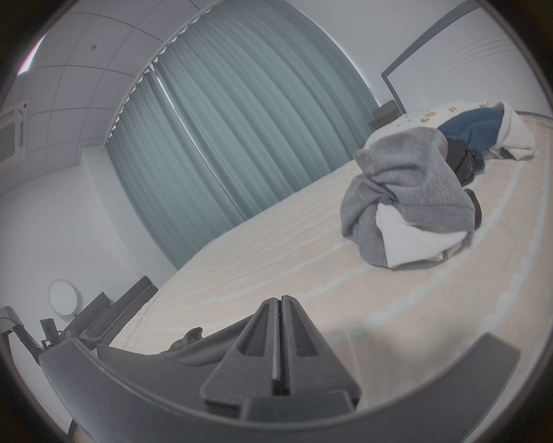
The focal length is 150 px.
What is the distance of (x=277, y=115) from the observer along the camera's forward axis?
117.2 centimetres

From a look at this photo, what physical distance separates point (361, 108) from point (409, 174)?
1.51 metres

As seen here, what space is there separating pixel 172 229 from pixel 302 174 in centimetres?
177.6

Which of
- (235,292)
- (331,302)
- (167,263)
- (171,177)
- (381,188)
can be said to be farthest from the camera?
(167,263)

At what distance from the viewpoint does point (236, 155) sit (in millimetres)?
1345

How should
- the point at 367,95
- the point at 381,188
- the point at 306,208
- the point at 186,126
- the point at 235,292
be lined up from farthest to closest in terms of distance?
the point at 186,126 → the point at 367,95 → the point at 306,208 → the point at 235,292 → the point at 381,188

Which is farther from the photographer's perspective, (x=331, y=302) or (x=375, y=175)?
(x=375, y=175)

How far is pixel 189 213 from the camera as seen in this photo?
1.65 metres

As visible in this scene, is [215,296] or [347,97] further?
[347,97]

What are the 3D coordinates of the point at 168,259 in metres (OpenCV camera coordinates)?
(-1.693, 0.591, 2.007)

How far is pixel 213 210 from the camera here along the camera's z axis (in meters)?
1.59

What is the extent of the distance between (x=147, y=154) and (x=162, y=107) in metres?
0.60

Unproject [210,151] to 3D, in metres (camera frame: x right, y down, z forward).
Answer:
(-0.661, -0.707, 1.356)

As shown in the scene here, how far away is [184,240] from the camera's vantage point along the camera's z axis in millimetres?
1813

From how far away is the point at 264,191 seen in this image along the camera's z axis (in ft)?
4.71

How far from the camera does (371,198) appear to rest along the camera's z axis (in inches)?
8.28

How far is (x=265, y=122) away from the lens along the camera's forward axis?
1.20 meters

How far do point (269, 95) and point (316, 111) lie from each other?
0.45 meters

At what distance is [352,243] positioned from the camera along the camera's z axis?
0.24m

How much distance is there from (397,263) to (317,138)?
1.35 m

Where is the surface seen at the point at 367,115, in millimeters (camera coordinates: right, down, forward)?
(868, -1004, 1090)

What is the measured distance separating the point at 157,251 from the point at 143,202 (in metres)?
0.79

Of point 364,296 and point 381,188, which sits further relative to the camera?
point 381,188
